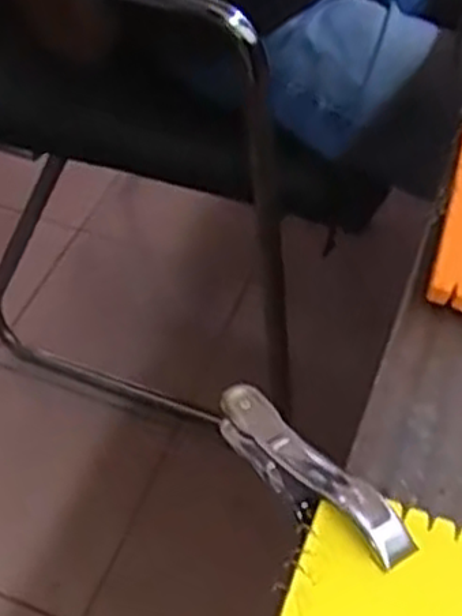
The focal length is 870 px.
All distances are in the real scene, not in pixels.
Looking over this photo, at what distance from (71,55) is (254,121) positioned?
0.720 feet

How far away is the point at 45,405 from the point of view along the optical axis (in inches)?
48.82

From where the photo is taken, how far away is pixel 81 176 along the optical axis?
1.430 m

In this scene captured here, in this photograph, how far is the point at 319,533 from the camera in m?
0.373

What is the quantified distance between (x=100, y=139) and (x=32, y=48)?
0.134 m

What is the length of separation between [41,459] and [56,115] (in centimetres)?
48.6

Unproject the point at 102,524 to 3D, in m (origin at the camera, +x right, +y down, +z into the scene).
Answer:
(-0.171, 0.287, 1.147)

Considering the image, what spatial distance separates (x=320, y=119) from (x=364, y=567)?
1.839 ft

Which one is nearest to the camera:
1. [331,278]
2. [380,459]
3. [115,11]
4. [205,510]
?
[380,459]

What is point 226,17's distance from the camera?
79.9 cm

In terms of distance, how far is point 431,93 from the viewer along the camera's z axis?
0.878m

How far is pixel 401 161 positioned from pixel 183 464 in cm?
51.1

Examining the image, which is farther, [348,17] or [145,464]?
[145,464]

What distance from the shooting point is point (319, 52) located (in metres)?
0.828

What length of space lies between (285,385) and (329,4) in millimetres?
461

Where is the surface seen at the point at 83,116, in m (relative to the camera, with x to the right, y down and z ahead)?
(-0.166, -0.215, 0.971)

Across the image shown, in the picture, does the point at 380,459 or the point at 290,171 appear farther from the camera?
the point at 290,171

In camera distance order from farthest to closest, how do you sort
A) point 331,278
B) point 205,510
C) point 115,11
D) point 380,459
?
point 205,510
point 331,278
point 115,11
point 380,459

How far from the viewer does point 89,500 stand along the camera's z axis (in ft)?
3.820

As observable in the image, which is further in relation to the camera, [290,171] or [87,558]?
[87,558]

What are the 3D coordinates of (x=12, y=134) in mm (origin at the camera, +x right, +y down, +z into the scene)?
(-253, -201, 994)

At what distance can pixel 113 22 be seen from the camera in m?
0.858

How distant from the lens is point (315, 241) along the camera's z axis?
998 mm
